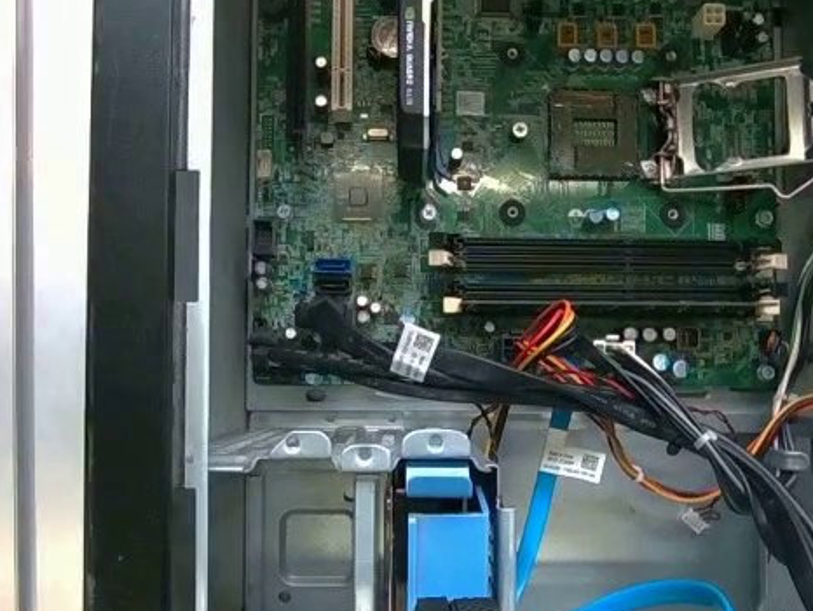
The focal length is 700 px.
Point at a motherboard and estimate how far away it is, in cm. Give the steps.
Position in the image: (552, 147)
Edges: (252, 164), (740, 164)
Span in the image = 740 - 252 = 488 px
Actual span ≈ 22.0 cm
Depth = focal length · actual span / span in the image = 700 · 22.0 / 488 = 31.6 cm
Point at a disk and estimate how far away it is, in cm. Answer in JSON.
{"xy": [438, 549], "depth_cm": 17.6}
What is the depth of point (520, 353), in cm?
25.8
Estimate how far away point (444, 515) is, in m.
0.177
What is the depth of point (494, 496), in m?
0.189
